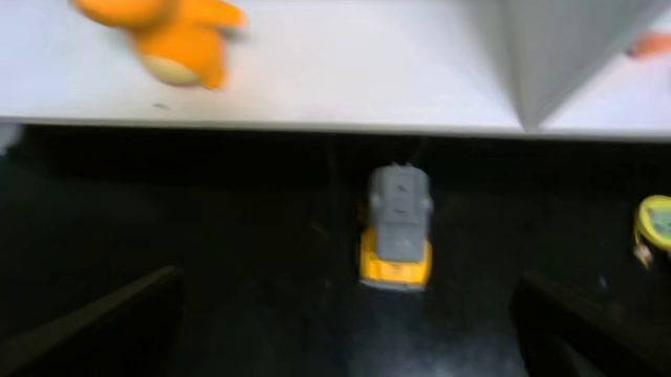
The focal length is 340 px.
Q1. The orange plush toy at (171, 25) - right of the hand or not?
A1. no

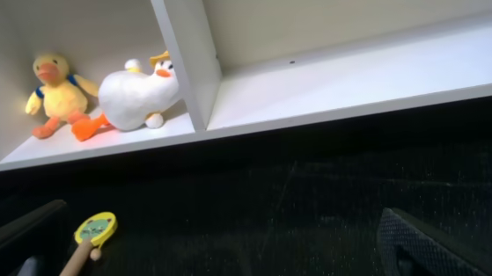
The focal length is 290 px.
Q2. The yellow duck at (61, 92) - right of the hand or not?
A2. no

